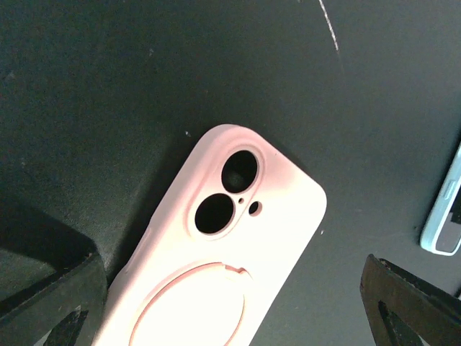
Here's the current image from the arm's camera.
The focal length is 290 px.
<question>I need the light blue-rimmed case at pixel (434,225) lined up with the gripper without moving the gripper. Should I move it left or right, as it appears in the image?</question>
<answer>left</answer>
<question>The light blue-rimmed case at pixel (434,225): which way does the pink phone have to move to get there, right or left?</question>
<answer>right</answer>
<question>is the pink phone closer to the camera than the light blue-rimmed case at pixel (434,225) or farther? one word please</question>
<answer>closer</answer>
